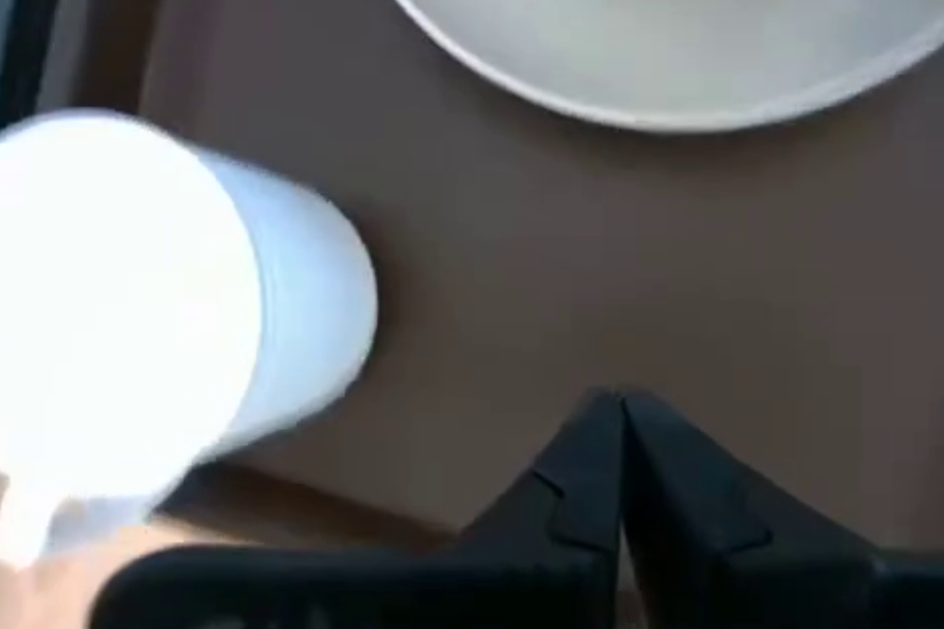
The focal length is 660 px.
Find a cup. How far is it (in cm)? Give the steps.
Pixel: (146, 289)
Endpoints: (62, 112), (204, 459)
Span in the image = √((204 - 62)² + (459 - 112)²) = 375 px
Physical span ≈ 9.0 cm
Distance from the camera = focal length × physical span / span in the image = 660 × 9.0 / 375 = 15.8 cm
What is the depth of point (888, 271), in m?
0.21
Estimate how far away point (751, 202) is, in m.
0.22
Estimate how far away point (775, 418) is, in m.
0.22
